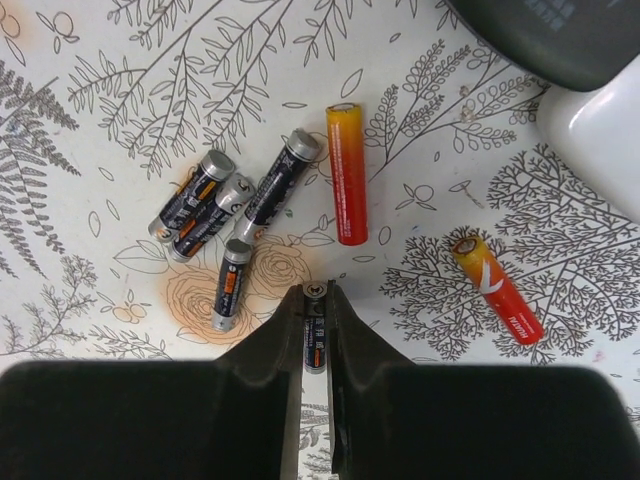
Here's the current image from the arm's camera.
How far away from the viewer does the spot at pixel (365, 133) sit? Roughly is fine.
117mm

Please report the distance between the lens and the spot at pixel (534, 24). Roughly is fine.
74mm

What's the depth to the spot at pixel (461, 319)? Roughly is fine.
145mm

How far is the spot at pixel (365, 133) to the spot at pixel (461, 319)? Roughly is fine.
78mm

